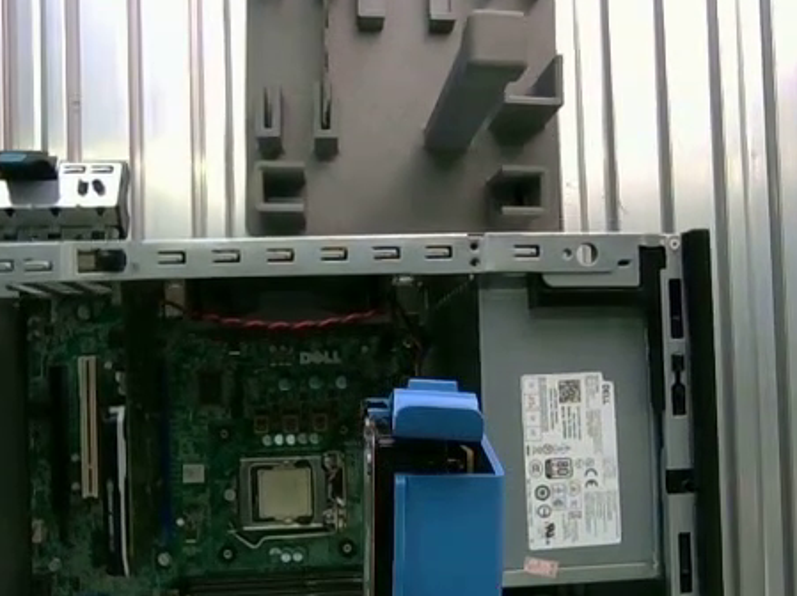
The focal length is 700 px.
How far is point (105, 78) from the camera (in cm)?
45.4
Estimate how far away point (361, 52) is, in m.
0.459
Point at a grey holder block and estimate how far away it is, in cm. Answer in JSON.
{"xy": [490, 61], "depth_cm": 32.7}
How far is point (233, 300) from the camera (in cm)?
30.3
